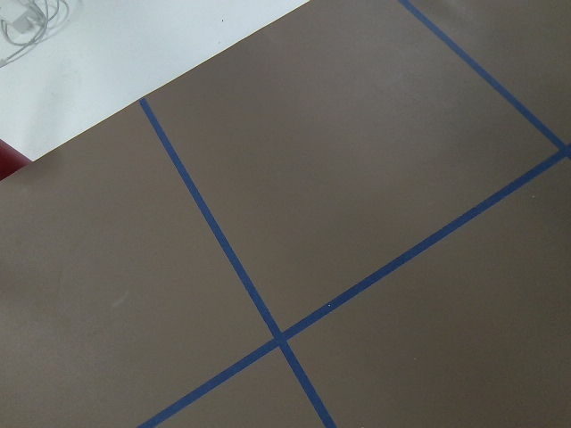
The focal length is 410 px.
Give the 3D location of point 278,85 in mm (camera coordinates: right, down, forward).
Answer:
(-9, -185, 586)

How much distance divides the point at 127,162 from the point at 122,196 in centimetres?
5.1

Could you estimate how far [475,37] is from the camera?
1.866 ft

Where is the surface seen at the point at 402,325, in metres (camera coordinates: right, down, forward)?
(0.129, 0.120, 0.455)

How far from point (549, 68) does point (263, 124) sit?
38.1cm

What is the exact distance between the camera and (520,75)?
0.540 meters

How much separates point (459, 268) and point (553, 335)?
0.368ft

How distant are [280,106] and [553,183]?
0.352 meters

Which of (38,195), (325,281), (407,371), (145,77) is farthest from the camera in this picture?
(145,77)

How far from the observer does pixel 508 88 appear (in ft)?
1.757

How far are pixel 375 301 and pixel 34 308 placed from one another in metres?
0.422

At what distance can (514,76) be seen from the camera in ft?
1.774

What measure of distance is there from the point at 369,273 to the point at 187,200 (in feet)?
0.822

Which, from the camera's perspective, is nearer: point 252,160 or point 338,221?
point 338,221

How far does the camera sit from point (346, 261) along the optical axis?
487mm

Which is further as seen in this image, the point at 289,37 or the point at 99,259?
the point at 289,37

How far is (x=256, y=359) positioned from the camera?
46.3 centimetres

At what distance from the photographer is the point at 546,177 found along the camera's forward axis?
19.23 inches

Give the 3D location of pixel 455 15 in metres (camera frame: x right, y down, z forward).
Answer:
(0.241, -0.284, 0.586)

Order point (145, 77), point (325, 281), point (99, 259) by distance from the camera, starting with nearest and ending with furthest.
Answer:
point (325, 281) → point (99, 259) → point (145, 77)

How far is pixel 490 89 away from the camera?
0.539 metres

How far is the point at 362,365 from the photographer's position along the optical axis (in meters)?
0.446

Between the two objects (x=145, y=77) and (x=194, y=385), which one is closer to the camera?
(x=194, y=385)
